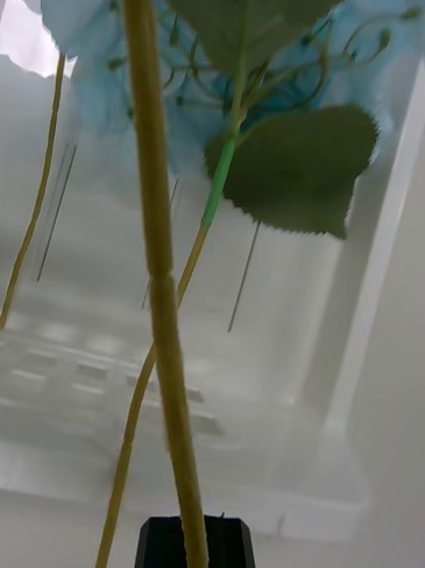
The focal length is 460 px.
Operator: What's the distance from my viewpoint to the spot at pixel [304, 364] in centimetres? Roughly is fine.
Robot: 28
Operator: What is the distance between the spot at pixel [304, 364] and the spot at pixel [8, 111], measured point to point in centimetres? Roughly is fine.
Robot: 22
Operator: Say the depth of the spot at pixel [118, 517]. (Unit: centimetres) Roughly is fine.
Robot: 26
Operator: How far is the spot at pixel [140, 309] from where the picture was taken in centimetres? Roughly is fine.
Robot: 26
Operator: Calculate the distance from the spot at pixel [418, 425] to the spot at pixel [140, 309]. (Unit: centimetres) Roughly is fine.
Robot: 20
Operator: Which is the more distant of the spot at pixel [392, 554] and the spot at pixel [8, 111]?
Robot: spot at pixel [392, 554]
